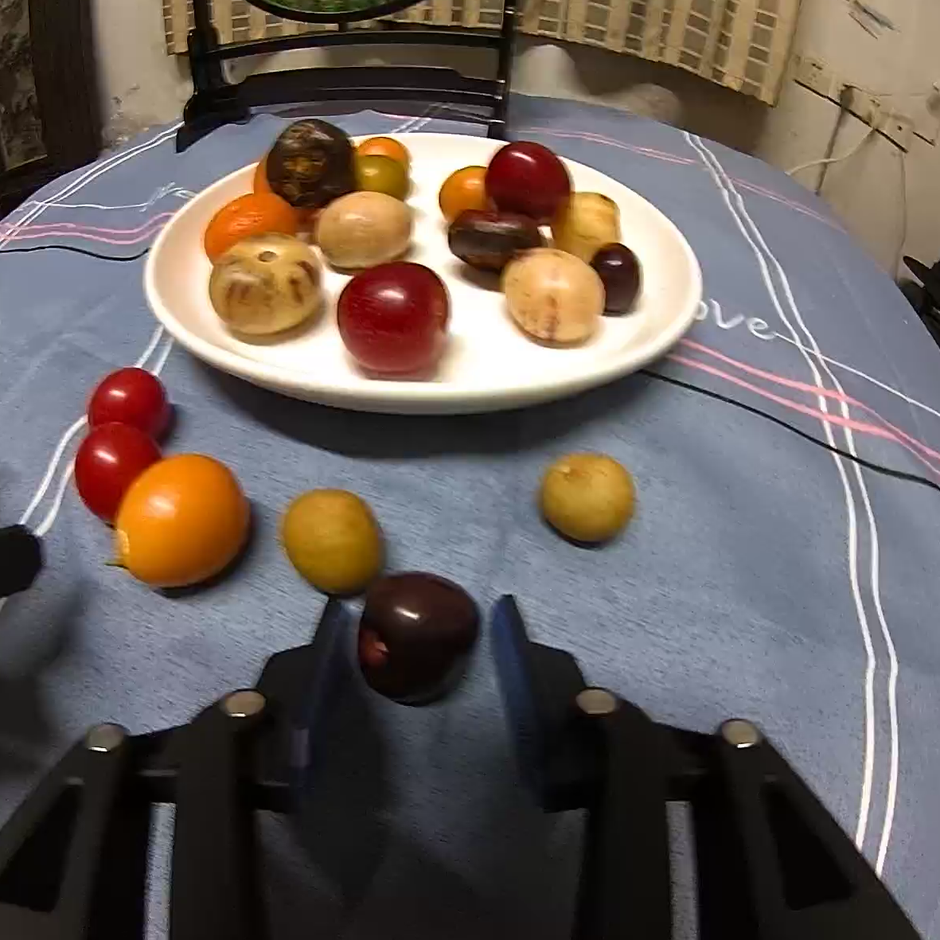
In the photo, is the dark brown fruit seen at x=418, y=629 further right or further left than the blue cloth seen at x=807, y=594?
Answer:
left
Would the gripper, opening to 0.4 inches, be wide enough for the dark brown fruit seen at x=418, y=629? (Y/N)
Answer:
N
